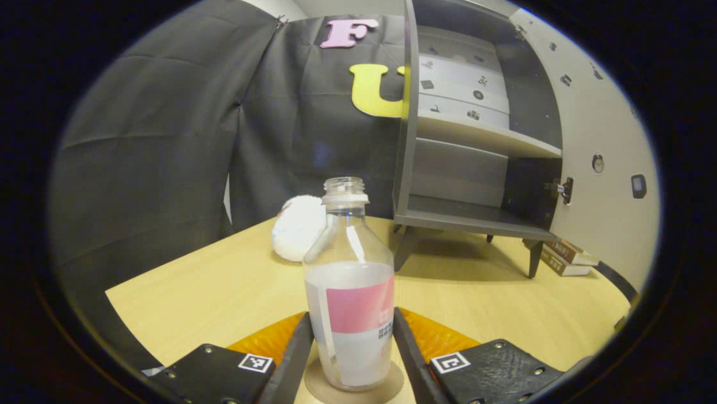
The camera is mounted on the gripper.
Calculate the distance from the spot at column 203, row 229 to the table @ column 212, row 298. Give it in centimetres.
Just about 72.4 cm.

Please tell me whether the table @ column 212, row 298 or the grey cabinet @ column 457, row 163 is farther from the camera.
It's the grey cabinet.

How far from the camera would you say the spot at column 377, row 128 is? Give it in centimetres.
Maybe 83.0 cm.

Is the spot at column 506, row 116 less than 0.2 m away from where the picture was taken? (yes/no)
no

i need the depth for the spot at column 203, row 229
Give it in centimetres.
The spot at column 203, row 229 sits about 78.0 cm away.

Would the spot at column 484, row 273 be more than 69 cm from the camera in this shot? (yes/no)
no

